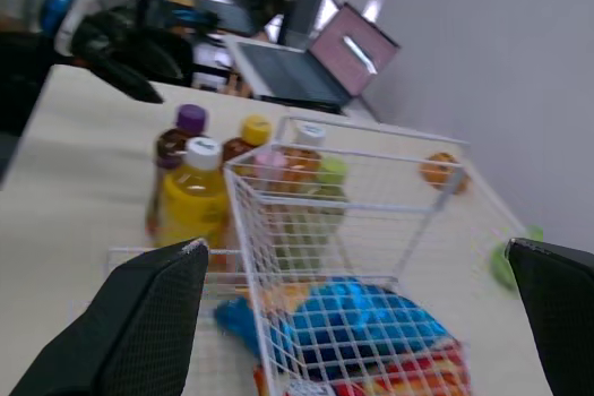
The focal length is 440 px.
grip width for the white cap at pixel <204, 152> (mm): 29
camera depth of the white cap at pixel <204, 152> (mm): 369
